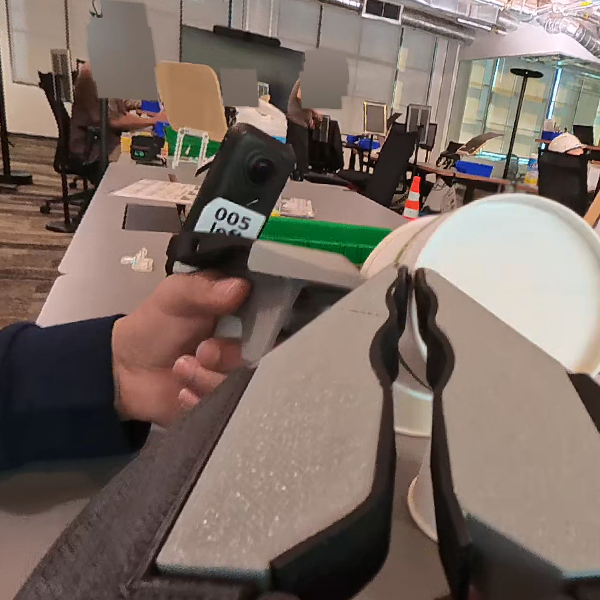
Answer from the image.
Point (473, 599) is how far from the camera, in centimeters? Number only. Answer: 25.0
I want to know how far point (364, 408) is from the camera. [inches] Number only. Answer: 3.4
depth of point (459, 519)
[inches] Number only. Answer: 2.6
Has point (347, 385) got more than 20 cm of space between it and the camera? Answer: No
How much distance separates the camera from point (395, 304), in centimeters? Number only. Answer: 11.6
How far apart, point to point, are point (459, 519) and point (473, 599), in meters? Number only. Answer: 0.231
